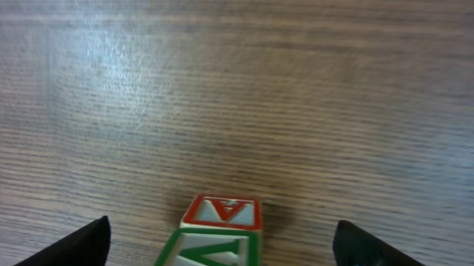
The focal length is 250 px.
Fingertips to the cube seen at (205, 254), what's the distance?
1.3 centimetres
